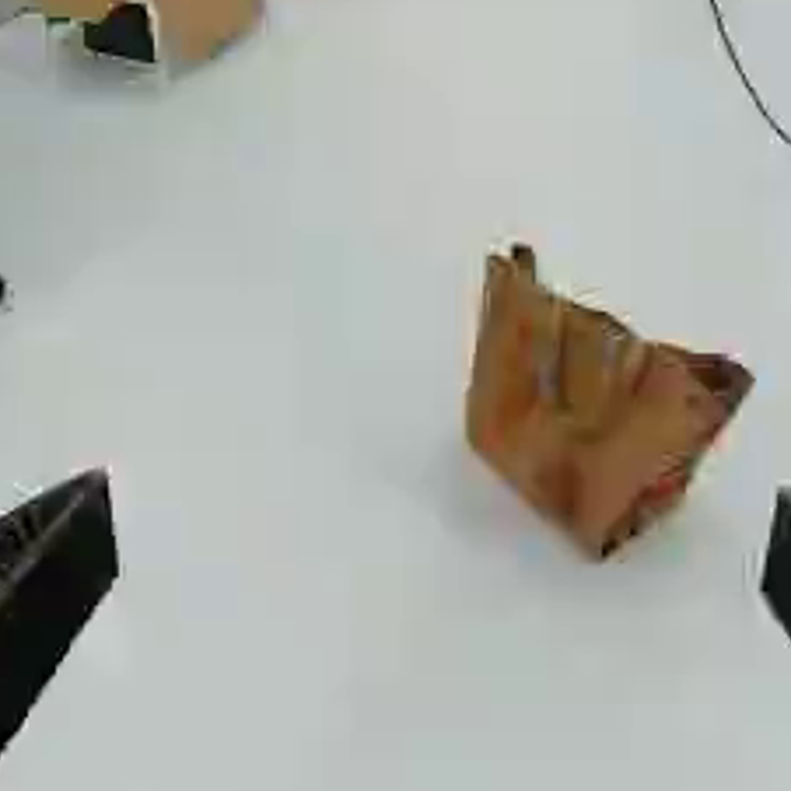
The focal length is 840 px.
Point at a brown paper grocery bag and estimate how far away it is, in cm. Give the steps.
Position in the image: (596, 411)
Opposite edges: (473, 356), (691, 475)
Size in the image = sqrt((691 - 473)**2 + (475 - 356)**2) = 248 px
Physical size ~ 32.7 cm
Depth = focal length * physical size / size in the image = 840 * 32.7 / 248 = 110.8 cm
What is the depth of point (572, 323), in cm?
104.3
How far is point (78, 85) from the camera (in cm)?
213.2
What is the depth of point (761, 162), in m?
1.942
